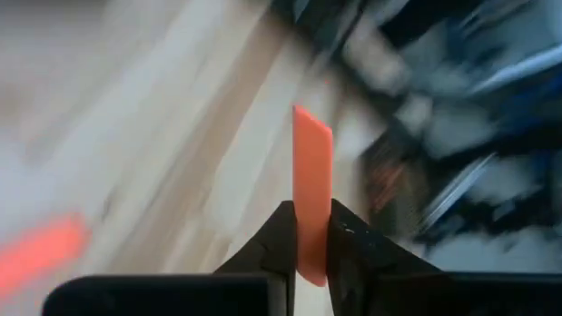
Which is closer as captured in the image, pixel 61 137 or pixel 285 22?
pixel 61 137

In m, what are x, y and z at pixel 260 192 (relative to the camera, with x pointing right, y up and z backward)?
(-0.021, -0.035, -0.297)

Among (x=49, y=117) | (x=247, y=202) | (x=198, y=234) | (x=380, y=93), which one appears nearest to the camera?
(x=49, y=117)

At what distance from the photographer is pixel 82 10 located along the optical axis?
0.783ft

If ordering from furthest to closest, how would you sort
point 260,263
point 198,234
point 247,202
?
point 247,202 → point 198,234 → point 260,263

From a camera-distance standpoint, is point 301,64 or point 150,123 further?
point 301,64

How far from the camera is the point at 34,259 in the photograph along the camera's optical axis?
17.2cm

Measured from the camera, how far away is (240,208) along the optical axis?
27.8cm

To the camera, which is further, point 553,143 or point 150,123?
point 553,143

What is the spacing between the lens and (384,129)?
49.8 centimetres

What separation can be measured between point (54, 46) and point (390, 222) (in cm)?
39.7

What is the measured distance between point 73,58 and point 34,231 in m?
0.128

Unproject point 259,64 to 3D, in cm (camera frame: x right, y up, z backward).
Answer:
(-2.6, 11.1, -35.1)

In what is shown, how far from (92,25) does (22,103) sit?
0.281 feet

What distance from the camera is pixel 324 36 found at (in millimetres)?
419

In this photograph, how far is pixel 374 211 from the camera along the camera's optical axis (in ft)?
1.310

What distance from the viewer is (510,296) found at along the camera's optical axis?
35 mm

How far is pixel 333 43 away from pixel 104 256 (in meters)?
0.379

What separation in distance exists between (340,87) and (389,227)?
21.4cm

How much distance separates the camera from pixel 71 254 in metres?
0.187

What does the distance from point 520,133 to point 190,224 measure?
492mm

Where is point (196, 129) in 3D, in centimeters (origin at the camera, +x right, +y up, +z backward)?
(-7.8, 2.6, -27.2)

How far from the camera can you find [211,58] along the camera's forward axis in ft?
1.009
